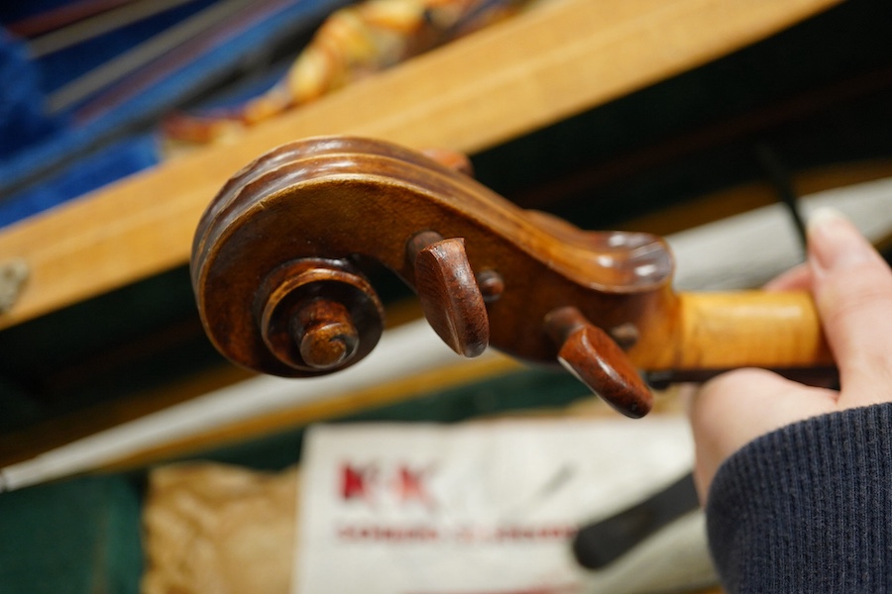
Report the depth difference of the surface at [637, 148] with respect to the surface at [702, 354]. Answer in inches.
3.3 in
Say how far the surface at [434, 266] is from the surface at [702, 354]. Answer in inches.
3.7 in
Of the violin neck near [736, 333] and the wooden tuning peg near [449, 292], which lies nearer to the camera?
the wooden tuning peg
From where the camera stands, is the surface at [434, 266] or the surface at [170, 369] closer?
the surface at [434, 266]
I want to know how far the violin neck near [736, 333] is from the wooden tuning peg near [449, 292]. Answer in inches.
3.8 in
Report the point-to-point distance between the surface at [170, 369] and the surface at [637, 148]. Answer in inches.
7.1 in
